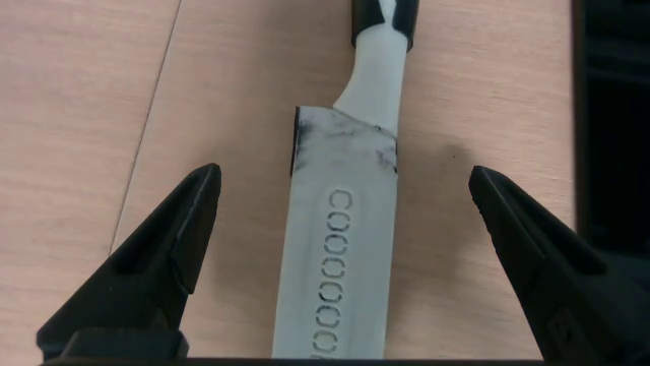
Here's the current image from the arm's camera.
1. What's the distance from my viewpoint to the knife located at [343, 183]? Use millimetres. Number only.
123
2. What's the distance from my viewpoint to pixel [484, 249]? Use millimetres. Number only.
132
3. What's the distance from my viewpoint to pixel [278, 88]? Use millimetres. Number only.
152
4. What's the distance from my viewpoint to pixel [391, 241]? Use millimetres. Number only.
124
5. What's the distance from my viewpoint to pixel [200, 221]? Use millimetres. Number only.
104
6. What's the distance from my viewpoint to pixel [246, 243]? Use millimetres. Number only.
133
